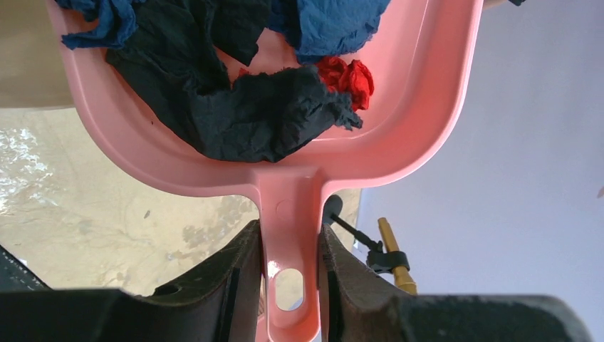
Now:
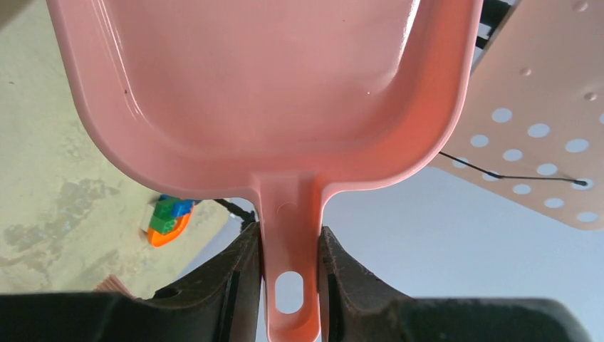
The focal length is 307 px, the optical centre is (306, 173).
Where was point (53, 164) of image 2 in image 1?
hidden
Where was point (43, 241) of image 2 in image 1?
[205, 242]
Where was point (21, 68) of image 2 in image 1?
hidden
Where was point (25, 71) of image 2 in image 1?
hidden
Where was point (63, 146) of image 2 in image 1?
hidden
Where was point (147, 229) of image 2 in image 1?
hidden
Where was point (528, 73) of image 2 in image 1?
out of view
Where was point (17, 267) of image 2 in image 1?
[187, 261]
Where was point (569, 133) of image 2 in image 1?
out of view
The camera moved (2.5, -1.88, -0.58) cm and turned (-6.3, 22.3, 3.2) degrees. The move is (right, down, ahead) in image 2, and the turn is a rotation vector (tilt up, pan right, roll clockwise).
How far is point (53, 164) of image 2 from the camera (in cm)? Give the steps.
Same point in image 1: hidden, so can't triangulate
Depth by eye ≈ 42.7 cm
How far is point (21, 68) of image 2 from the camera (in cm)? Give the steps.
Same point in image 1: hidden, so can't triangulate
Depth by eye ≈ 34.0 cm
